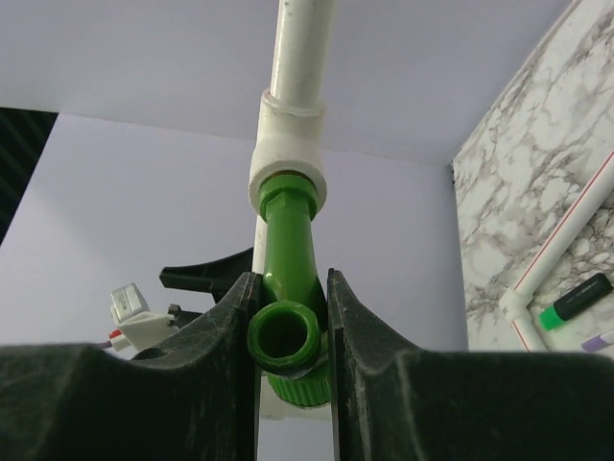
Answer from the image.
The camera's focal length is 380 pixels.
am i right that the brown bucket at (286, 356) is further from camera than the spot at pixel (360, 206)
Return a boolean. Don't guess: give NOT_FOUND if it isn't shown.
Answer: NOT_FOUND
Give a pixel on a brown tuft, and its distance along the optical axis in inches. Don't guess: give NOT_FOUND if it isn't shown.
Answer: NOT_FOUND
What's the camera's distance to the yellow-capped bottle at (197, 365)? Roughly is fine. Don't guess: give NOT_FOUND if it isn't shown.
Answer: NOT_FOUND
